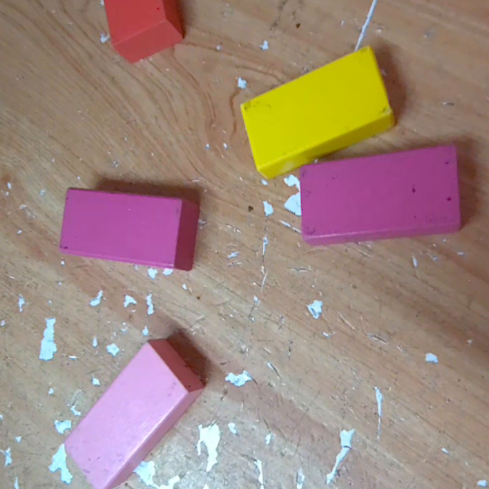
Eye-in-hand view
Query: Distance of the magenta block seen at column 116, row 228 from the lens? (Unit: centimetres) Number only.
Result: 20.8
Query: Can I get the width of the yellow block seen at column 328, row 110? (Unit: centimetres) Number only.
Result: 3.1
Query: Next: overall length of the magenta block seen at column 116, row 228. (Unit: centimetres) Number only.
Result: 6.3
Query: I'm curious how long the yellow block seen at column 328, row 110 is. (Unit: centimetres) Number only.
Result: 5.8
